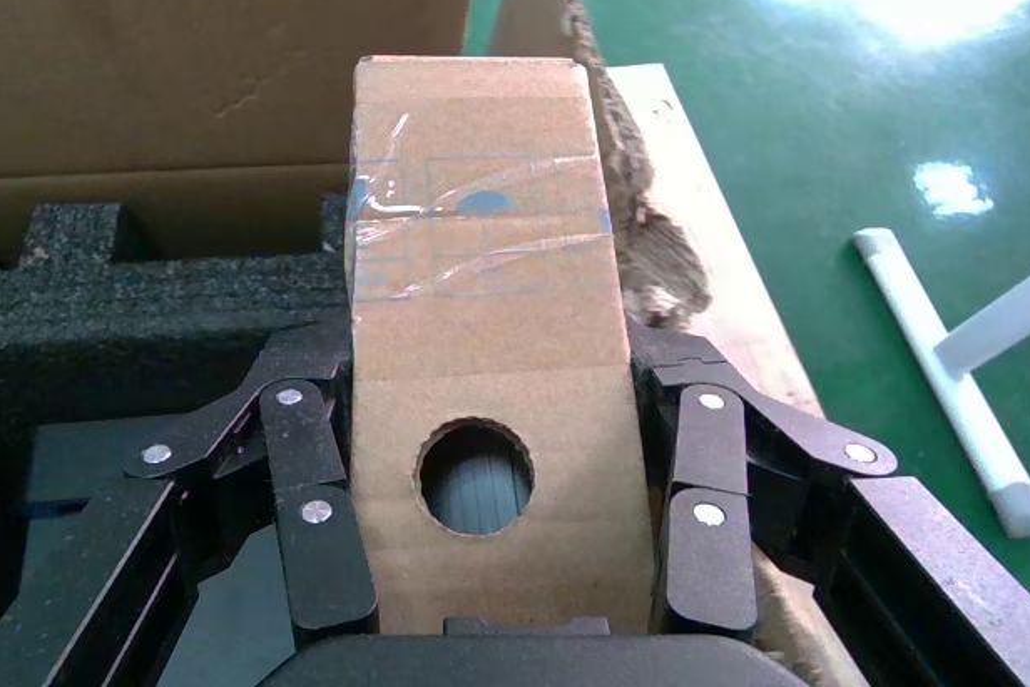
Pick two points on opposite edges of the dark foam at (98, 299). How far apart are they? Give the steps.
Real size ≈ 11.1 cm
Edge pixels: (58, 205), (148, 414)
Apparent size = √((148 − 58)² + (414 − 205)²) = 228 px
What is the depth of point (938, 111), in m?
1.553
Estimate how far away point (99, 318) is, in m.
0.319
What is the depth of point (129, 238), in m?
0.359
